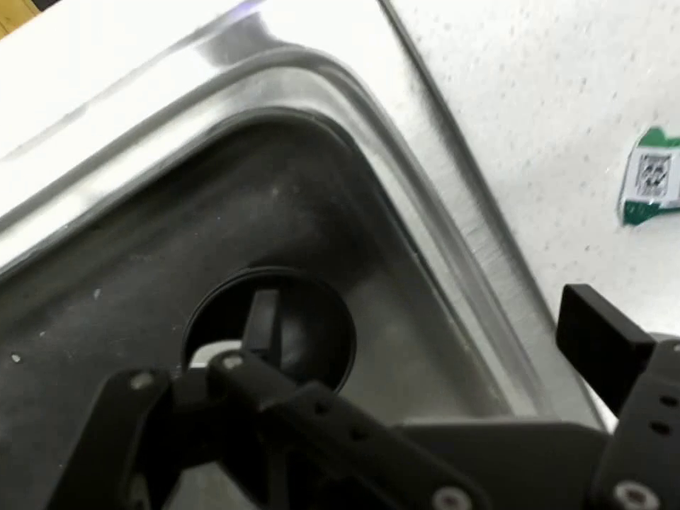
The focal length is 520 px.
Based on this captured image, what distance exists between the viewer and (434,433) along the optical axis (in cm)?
9.5

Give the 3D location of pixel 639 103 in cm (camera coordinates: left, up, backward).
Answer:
(-16.9, 8.6, -30.0)

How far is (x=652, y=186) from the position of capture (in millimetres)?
316

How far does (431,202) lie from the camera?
28.4 cm

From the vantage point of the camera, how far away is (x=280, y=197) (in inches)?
11.00

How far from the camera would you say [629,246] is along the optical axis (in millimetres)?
324

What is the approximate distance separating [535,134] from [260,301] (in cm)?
21.1

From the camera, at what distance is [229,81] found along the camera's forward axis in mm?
246

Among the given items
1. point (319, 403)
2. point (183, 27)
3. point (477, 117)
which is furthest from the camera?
point (477, 117)

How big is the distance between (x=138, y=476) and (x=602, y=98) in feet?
0.990

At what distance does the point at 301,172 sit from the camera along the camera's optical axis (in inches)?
10.73

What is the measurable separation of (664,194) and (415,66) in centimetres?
17.6

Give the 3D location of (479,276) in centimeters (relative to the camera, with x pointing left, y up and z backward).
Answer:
(-8.1, -1.3, -30.5)

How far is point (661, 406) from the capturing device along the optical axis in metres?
0.092

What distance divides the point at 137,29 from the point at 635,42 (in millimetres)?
260

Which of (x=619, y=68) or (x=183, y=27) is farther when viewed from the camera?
(x=619, y=68)

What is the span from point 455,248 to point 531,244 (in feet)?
0.161

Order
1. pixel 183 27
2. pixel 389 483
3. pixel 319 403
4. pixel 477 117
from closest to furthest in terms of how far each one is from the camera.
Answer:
pixel 389 483 < pixel 319 403 < pixel 183 27 < pixel 477 117

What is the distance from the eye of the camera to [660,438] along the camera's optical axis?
0.084 m

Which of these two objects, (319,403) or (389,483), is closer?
(389,483)

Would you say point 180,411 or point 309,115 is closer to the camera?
point 180,411

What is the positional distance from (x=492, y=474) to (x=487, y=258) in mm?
229

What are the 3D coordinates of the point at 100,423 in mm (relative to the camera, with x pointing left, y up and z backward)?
(44, -31, -94)
